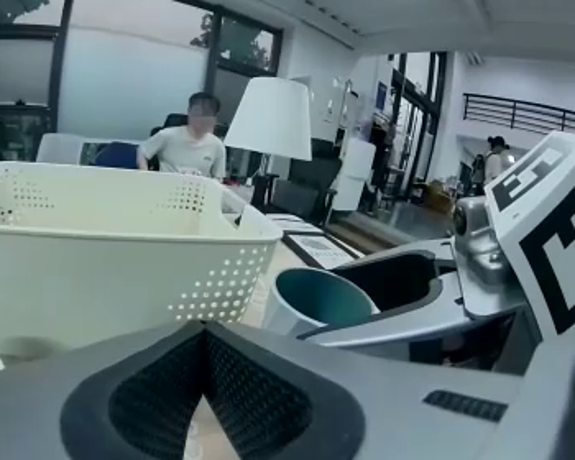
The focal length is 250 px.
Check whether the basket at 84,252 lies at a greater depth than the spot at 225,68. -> no
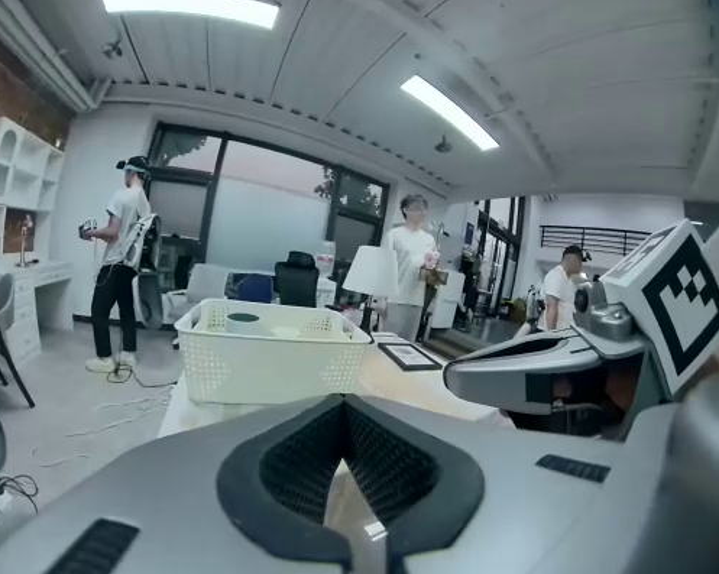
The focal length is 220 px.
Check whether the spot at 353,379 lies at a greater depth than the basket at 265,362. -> yes
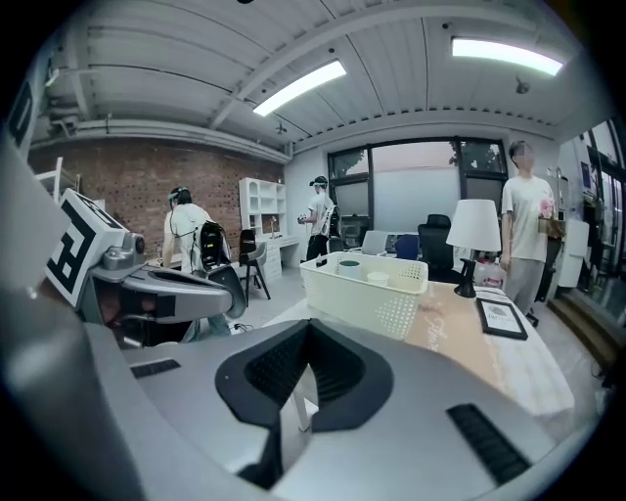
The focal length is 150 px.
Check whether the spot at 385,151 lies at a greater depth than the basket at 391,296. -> yes
